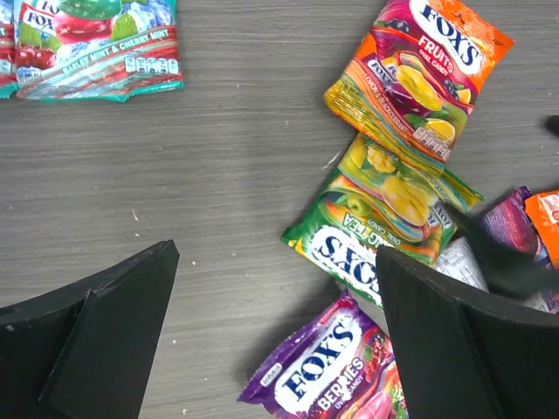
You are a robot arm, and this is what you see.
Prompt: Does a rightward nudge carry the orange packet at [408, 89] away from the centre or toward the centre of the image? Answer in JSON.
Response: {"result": "away from the centre"}

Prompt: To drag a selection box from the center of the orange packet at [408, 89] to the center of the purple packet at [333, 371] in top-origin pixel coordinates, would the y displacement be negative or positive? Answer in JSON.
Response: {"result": "positive"}

